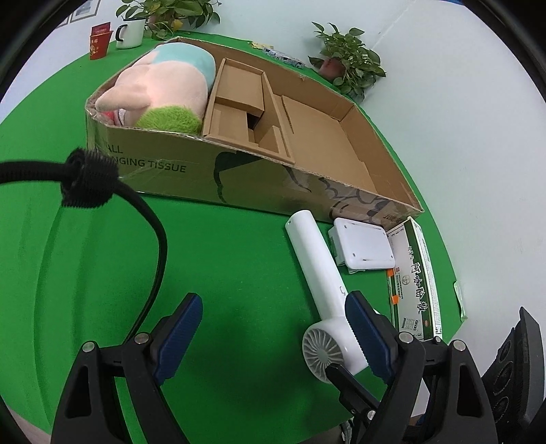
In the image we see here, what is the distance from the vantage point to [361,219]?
0.832ft

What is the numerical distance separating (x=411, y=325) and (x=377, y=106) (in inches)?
39.45

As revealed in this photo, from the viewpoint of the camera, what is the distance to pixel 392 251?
26.1 centimetres

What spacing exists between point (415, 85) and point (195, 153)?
39.14 inches

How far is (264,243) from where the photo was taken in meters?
0.201

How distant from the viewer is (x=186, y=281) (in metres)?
0.151

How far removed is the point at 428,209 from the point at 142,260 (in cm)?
76.0

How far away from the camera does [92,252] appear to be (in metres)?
0.121

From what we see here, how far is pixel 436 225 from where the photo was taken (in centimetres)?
55.2

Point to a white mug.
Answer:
(131, 32)

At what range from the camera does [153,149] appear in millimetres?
121

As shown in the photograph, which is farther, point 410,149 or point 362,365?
point 410,149

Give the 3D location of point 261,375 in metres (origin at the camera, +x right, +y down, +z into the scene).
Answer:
(-0.010, 0.109, 0.140)

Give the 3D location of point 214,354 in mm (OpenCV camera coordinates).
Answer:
(-44, 86, 134)

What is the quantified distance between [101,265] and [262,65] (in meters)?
0.447

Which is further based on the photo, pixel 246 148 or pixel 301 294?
pixel 301 294

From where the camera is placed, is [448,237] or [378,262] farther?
[448,237]

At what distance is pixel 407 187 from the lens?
299 mm

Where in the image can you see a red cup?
(100,41)

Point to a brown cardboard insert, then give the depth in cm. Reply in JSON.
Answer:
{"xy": [246, 109], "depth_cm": 23.1}

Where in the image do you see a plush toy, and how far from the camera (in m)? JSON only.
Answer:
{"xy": [160, 95], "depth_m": 0.114}
